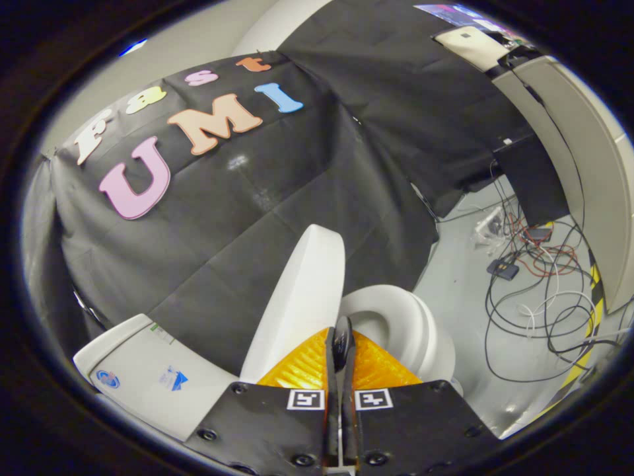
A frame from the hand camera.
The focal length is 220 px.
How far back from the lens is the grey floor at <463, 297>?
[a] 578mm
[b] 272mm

[a] 578mm

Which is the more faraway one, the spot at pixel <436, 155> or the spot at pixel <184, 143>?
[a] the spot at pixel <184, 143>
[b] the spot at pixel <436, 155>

[b] the spot at pixel <436, 155>

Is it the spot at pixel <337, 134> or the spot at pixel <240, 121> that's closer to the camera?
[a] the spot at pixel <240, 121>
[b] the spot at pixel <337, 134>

[a] the spot at pixel <240, 121>

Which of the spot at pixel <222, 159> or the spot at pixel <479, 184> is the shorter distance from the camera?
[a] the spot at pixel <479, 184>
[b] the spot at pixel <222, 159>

[b] the spot at pixel <222, 159>

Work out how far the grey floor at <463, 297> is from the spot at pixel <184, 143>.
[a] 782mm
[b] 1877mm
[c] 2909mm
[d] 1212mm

[d] 1212mm

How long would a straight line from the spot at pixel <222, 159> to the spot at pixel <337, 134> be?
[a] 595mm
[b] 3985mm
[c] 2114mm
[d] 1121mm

[a] 595mm

